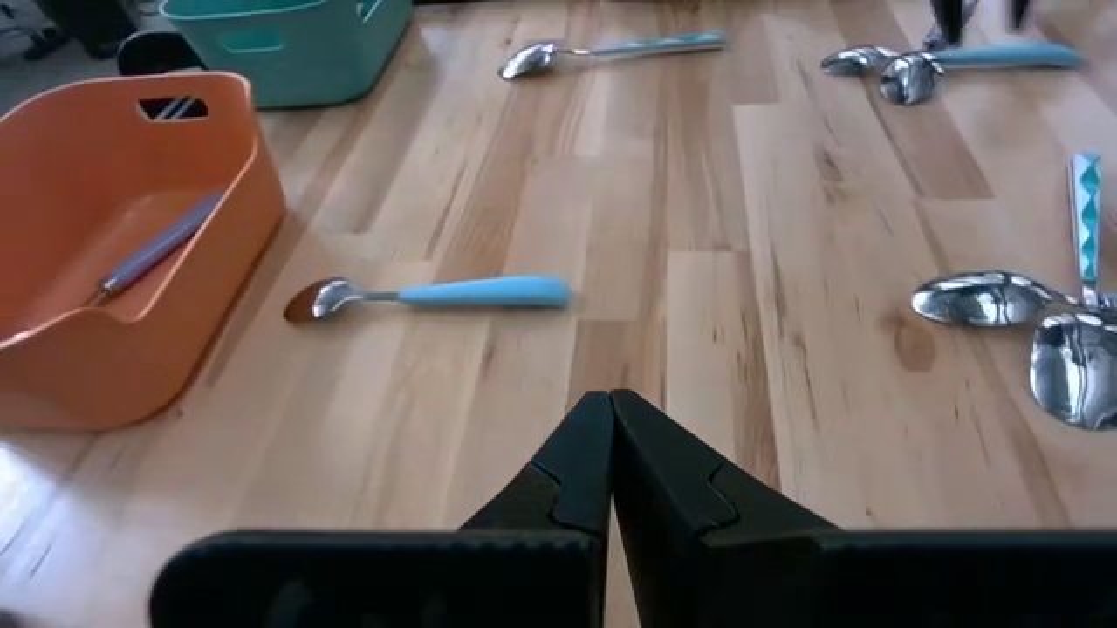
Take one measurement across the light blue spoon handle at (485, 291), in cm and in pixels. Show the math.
Actual span ≈ 8.9 cm
Edge pixels: (400, 291), (569, 291)
Span in the image = 569 − 400 = 169 px
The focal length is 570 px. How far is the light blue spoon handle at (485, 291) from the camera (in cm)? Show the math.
Distance = focal length × actual span ÷ span in the image = 570 × 8.9 ÷ 169 = 30.0 cm
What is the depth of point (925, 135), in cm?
34.4
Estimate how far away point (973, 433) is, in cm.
22.3
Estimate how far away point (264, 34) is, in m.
0.394
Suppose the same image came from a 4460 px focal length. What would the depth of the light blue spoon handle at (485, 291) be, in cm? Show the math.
Distance = focal length × actual span ÷ span in the image = 4460 × 8.9 ÷ 169 = 234.9 cm
